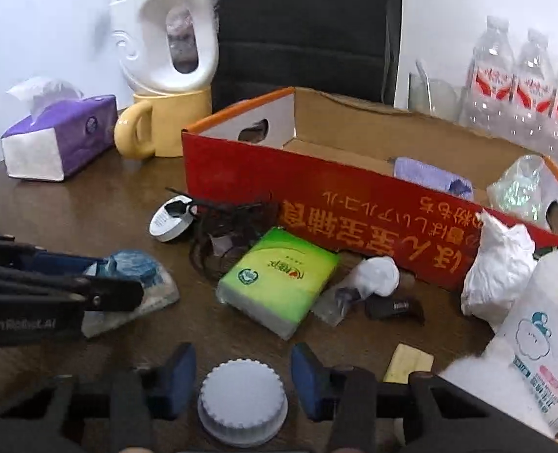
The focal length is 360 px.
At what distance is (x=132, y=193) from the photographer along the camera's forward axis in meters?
0.332

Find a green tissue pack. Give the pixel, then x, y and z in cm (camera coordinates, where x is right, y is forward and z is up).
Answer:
(276, 285), at (-0.1, 19.8, -3.2)

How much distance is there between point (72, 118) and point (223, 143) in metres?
0.221

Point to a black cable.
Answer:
[228, 230]

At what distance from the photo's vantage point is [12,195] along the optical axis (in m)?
0.335

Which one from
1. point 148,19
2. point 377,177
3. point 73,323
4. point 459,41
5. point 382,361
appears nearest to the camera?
point 73,323

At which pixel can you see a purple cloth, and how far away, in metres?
[430,175], 0.386 metres

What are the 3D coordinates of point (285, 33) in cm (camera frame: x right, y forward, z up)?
(1.5, 45.4, 26.9)

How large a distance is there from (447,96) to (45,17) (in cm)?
105.4

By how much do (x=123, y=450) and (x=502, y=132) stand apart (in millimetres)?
546

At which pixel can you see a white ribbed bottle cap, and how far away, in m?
[243,401], 0.137 m

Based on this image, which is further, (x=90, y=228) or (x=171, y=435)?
(x=90, y=228)

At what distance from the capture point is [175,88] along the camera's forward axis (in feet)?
1.243

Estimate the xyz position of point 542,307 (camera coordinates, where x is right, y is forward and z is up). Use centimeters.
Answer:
(11.9, 12.8, -3.2)

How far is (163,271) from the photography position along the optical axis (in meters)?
0.209

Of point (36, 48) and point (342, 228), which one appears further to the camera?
point (36, 48)

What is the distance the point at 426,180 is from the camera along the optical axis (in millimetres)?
374

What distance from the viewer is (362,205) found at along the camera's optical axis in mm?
235

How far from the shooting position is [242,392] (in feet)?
0.462

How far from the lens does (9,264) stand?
0.497ft
